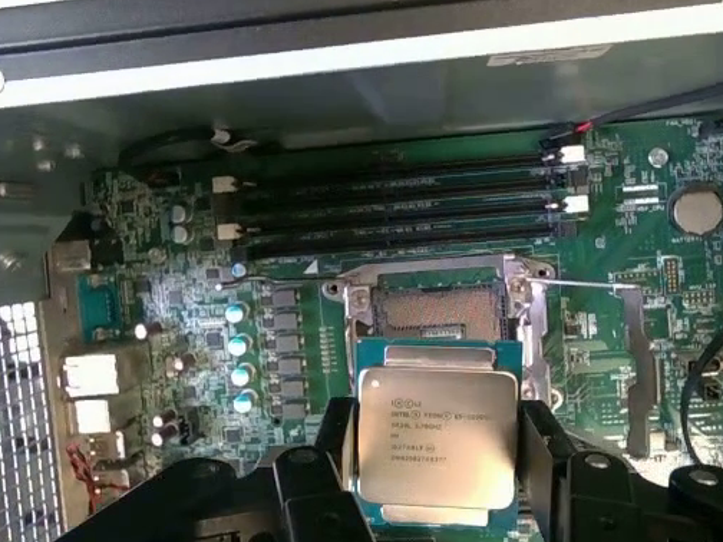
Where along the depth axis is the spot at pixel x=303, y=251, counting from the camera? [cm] It's about 25.8 cm away.
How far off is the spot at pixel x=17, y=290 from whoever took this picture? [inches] It's roughly 8.7 in from the lens.
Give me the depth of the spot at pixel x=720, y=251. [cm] That's 23.5 cm.
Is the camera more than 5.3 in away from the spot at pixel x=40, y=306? Yep.
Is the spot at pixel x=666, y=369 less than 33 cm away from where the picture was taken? Yep.
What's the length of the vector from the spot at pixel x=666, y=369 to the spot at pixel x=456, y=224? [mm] roughly 112 mm
